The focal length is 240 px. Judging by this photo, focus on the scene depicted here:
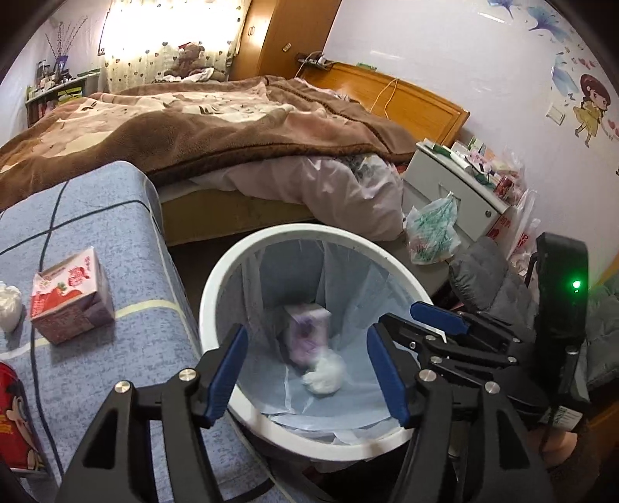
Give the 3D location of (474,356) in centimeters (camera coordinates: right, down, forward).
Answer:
(10.2, 5.5, 11.0)

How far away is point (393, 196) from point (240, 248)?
698 millimetres

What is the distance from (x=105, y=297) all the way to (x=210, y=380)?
0.411 ft

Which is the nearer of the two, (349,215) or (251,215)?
(251,215)

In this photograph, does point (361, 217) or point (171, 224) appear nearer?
point (171, 224)

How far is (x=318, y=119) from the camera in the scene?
72.4 cm

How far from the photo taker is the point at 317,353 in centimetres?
30.1

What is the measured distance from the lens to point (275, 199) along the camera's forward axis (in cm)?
60.6

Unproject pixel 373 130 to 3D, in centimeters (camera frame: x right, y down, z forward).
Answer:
(28.5, -57.0, 85.9)

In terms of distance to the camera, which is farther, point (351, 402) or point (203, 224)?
point (203, 224)

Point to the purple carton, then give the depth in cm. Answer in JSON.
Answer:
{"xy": [308, 333], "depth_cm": 30.0}

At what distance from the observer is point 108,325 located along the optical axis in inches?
5.12

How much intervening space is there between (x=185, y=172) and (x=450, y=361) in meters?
0.53

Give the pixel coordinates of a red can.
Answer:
(16,422)

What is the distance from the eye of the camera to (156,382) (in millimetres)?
121

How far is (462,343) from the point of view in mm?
166

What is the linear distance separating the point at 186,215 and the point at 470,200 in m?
0.84

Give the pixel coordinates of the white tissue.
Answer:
(325, 377)

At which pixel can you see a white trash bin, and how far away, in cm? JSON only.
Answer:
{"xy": [217, 283], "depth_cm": 18.3}

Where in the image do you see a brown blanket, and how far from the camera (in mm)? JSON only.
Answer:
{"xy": [201, 128], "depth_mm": 455}

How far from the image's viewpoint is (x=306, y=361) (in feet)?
0.98

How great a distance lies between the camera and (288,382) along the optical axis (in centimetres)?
29.2

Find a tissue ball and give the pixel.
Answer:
[10,306]
